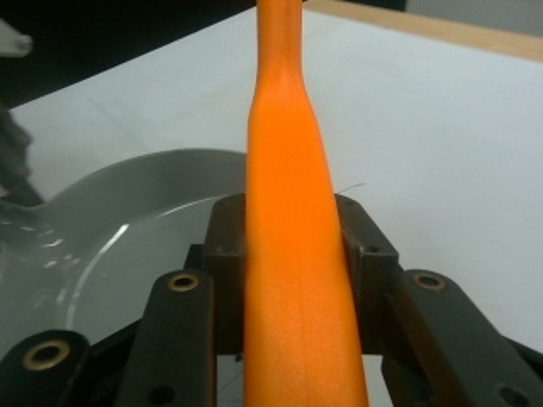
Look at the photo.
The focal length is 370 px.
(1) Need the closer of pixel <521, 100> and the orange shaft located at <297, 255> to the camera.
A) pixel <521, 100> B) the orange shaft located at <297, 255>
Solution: B)
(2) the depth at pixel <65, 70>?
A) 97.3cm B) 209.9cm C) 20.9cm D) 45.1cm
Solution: D)
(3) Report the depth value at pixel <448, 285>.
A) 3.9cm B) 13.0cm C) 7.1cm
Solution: C)
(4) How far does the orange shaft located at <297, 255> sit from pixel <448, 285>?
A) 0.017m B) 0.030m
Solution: B)
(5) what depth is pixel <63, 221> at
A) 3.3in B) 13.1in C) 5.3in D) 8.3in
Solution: D)
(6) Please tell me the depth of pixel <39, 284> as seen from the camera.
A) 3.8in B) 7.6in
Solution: B)
